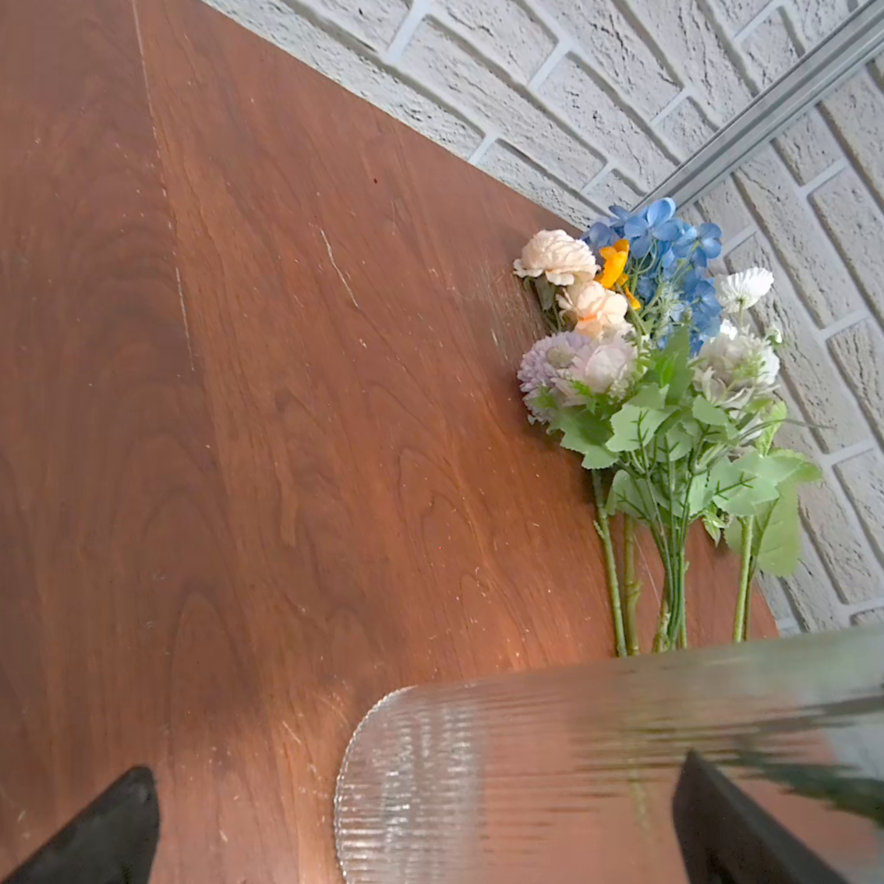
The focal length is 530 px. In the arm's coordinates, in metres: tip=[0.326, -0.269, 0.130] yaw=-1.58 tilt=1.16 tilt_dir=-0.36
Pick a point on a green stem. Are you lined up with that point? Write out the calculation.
Green stem: at (601, 518)
Where the gripper would land if it went straight down: (203, 810)
Error right in the image ≈ 0.261 m
Error up in the image ≈ 0.186 m
Image right, in the arm's axes = (cos(yaw), sin(yaw)) = (cos(-1.58), sin(-1.58)) = (-0.009, -1.000)
Image up, in the arm's axes = (-sin(yaw), cos(yaw)) = (1.000, -0.009)
Move = error right × image right + error up × image up = 0.261 × (-0.009, -1.000) + 0.186 × (1.000, -0.009) = (0.184, -0.263) m
Goal = tip + move = (0.326, -0.269) + (0.184, -0.263) = (0.510, -0.532) m
Length of the move = √(0.184² + (-0.263)²) = 0.321 m
Lined up (within 0.02 m)? 0.321 ≥ 0.02, so no
